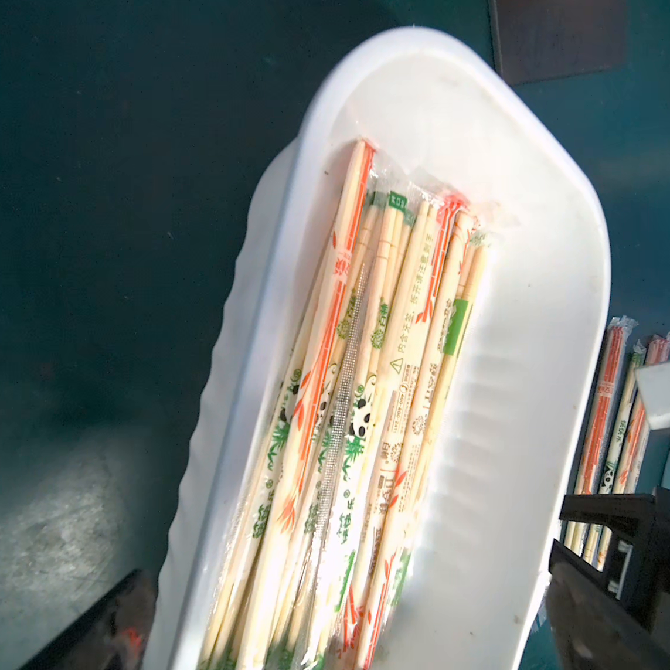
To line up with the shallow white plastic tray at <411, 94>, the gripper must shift right.
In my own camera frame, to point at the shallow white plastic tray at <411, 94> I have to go up.
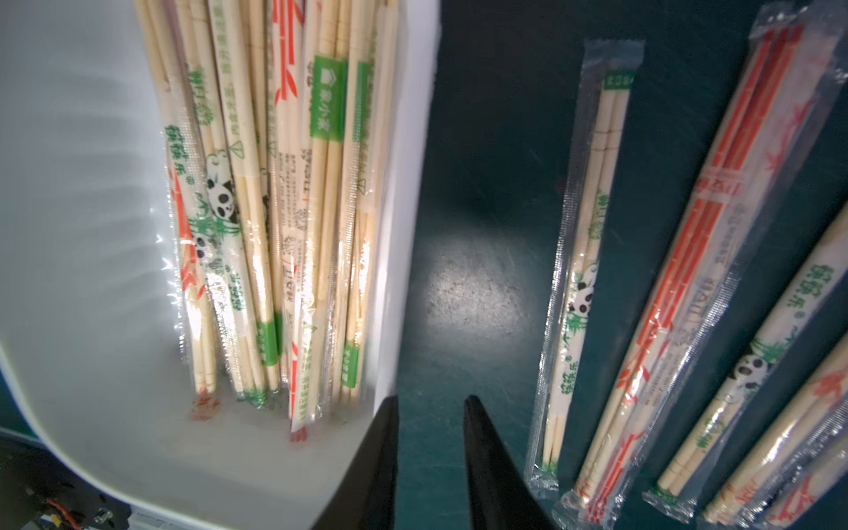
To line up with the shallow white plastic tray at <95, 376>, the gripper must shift left.
